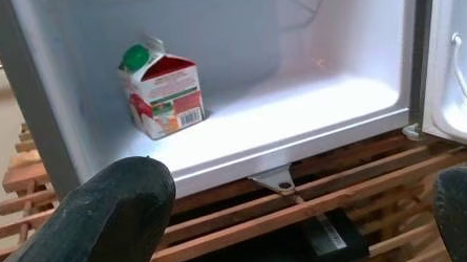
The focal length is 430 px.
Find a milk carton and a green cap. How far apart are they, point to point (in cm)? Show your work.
Milk carton: at (162, 87), depth ≈ 45.6 cm
Green cap: at (136, 57), depth ≈ 45.5 cm
Offset in the image plane ≈ 4.2 cm
Depth offset = 45.6 - 45.5 = 0.1 cm
Straight-line distance = sqrt(offset in the image plane^2 + depth offset^2) = sqrt(4.2^2 + 0.1^2) = 4.2 cm
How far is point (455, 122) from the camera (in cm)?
37.4
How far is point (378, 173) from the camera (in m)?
0.466
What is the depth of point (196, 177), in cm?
42.9
